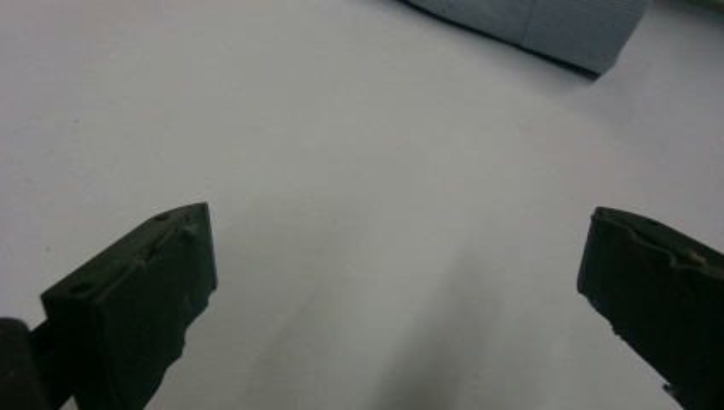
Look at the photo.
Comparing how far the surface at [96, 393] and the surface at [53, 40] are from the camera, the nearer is the surface at [96, 393].
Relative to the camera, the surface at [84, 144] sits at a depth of 15.9 cm.
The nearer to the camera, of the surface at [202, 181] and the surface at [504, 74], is the surface at [202, 181].
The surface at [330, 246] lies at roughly 14.5 cm from the camera.
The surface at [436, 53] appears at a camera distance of 22.7 cm.
